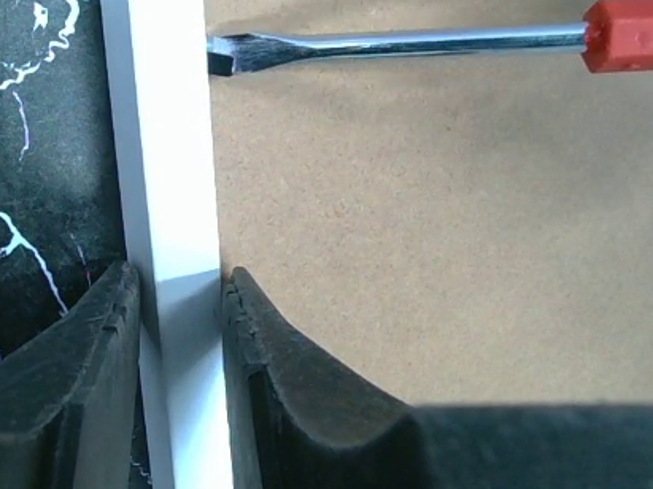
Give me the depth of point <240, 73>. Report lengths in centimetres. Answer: 13.9 centimetres
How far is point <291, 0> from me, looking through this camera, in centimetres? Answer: 14.4 centimetres
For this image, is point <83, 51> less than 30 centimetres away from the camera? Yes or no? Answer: Yes
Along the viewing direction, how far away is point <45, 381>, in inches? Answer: 3.1 inches
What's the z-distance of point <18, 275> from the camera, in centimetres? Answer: 13.0 centimetres
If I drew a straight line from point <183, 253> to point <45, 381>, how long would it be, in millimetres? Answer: 63 millimetres
